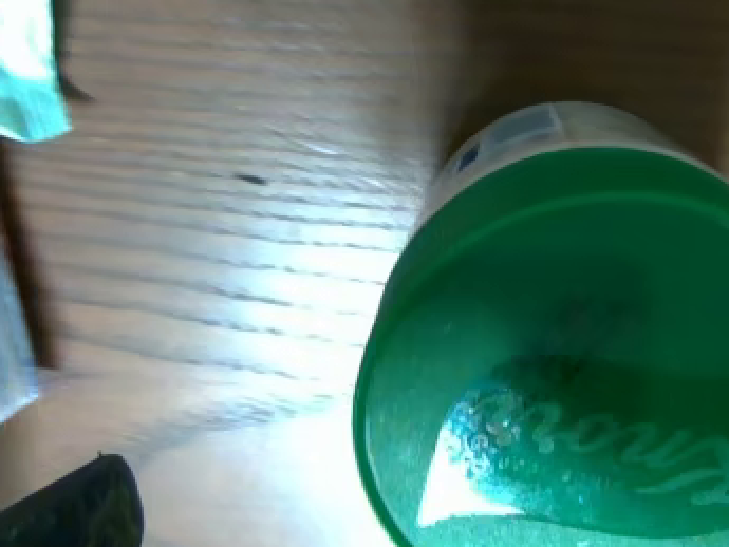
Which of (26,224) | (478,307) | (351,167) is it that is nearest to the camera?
(478,307)

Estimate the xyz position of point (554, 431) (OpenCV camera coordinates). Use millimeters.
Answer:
(23, 19, 80)

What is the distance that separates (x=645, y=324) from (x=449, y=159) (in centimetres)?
8.9

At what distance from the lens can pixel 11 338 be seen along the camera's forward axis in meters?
0.183

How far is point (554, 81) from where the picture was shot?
147mm

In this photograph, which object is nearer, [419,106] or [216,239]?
[419,106]

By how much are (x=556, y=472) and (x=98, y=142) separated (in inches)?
5.40

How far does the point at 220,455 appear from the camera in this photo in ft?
0.652

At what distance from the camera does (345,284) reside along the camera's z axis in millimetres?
173

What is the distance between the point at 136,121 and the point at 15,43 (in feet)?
0.091

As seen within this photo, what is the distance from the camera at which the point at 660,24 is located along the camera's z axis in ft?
0.453

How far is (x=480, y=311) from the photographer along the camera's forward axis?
79 millimetres

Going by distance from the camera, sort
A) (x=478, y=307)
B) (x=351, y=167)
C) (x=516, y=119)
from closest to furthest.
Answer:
(x=478, y=307) < (x=516, y=119) < (x=351, y=167)

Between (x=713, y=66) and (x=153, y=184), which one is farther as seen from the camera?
(x=153, y=184)

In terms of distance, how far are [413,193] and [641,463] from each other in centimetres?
9.6

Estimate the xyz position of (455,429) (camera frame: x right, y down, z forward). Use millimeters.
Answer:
(11, 19, 82)

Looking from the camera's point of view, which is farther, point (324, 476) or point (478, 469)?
point (324, 476)

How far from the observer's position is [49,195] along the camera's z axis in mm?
180

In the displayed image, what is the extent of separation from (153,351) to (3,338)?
3.4 centimetres

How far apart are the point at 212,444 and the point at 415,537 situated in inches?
4.79

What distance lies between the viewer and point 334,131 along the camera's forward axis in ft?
0.527

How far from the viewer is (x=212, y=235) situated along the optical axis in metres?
0.176

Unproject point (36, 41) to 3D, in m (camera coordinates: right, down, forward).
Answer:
(-0.070, -0.051, 0.159)
